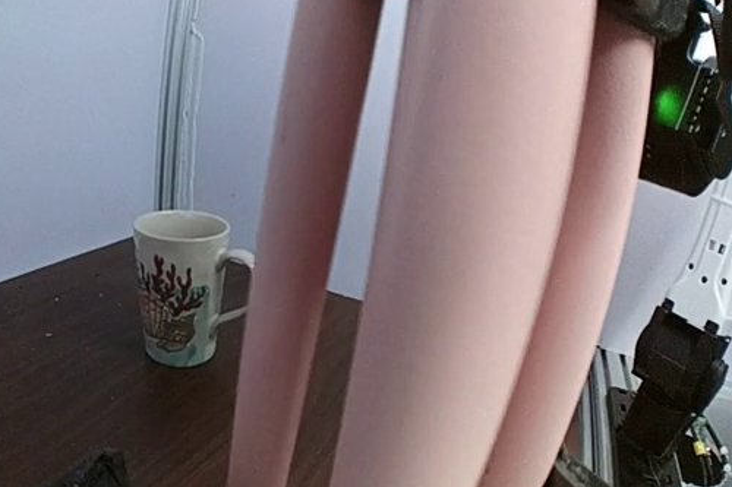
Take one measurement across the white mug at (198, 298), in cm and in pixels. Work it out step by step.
Physical size ≈ 15.3 cm
Edges: (190, 211), (204, 361)
Size in pixels = √((204 - 190)² + (361 - 211)²) = 151 px
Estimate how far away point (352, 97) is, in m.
0.072
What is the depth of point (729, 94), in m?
0.163
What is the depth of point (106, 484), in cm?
8.4
